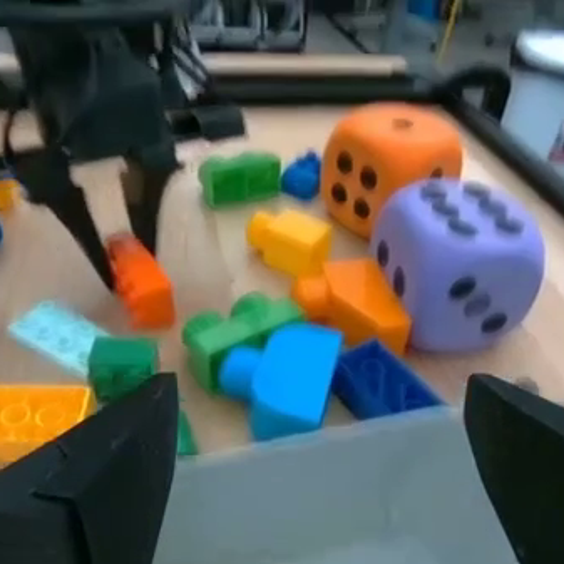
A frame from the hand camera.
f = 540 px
the green block near (240, 178) real width (centimetres) = 4
direct distance the green block near (240, 178)–the orange block near (143, 283) (centimetres) = 16
width across the orange block near (143, 283) (centimetres) = 3
length estimate for the orange block near (143, 283) (centimetres) = 7
longest extent of the green block near (240, 178) (centimetres) = 7
the orange block near (143, 283) depth value (centimetres) = 31
